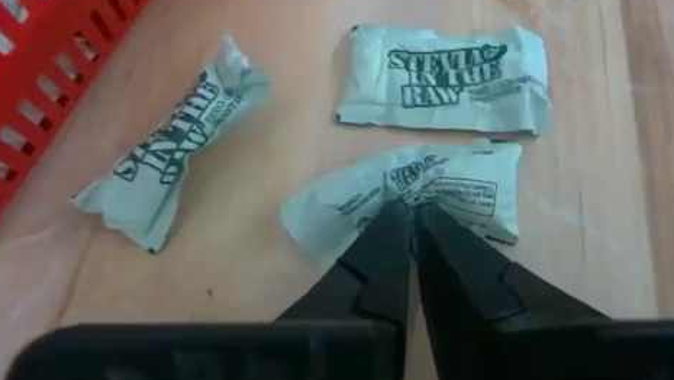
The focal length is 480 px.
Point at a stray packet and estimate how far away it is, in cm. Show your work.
Pixel: (134, 195)
Edge pixels: (113, 228), (260, 72)
Size in the image = √((260 − 113)² + (228 − 72)²) = 214 px
Actual size ≈ 4.9 cm
Distance = focal length × actual size / size in the image = 480 × 4.9 / 214 = 11.0 cm
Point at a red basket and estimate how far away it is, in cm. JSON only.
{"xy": [18, 35], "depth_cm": 9.6}
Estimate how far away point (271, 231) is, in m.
0.112
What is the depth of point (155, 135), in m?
0.108
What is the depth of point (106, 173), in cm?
10.7
